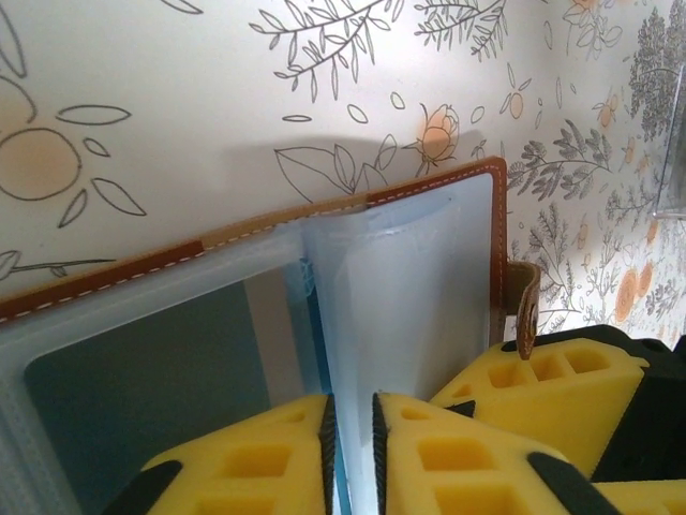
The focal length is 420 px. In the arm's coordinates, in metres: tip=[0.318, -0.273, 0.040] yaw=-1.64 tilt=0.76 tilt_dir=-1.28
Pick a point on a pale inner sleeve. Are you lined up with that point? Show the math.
Pale inner sleeve: at (418, 279)
Where the gripper would land if it went straight down: (296, 374)
Gap right in the picture ≈ 0.038 m
Gap up in the picture ≈ 0.022 m
Picture right, in the arm's axes = (cos(yaw), sin(yaw)) = (cos(-1.64), sin(-1.64)) = (-0.069, -0.998)
Picture up, in the arm's axes = (-sin(yaw), cos(yaw)) = (0.998, -0.069)
Move = gap right · picture right + gap up · picture up = 0.038 · (-0.069, -0.998) + 0.022 · (0.998, -0.069) = (0.019, -0.039) m
New position = tip + move = (0.318, -0.273) + (0.019, -0.039) = (0.337, -0.312) m
Distance to move = √(0.019² + (-0.039)²) = 0.043 m
Lined up (within 0.02 m)? 0.043 ≥ 0.02, so no
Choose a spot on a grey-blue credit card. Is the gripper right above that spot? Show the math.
Grey-blue credit card: at (139, 386)
Where the gripper would land if it went straight down: (296, 374)
Gap right in the picture ≈ -0.038 m
Gap up in the picture ≈ 0.010 m (measured in the arm's xy plane; from this camera angle, the point appears below the landing spot)
Picture right, in the arm's axes = (cos(yaw), sin(yaw)) = (cos(-1.64), sin(-1.64)) = (-0.069, -0.998)
Picture up, in the arm's axes = (-sin(yaw), cos(yaw)) = (0.998, -0.069)
Move = gap right · picture right + gap up · picture up = -0.038 · (-0.069, -0.998) + 0.010 · (0.998, -0.069) = (0.013, 0.037) m
New position = tip + move = (0.318, -0.273) + (0.013, 0.037) = (0.331, -0.236) m
Distance to move = √(0.013² + 0.037²) = 0.039 m
Lined up (within 0.02 m)? 0.039 ≥ 0.02, so no
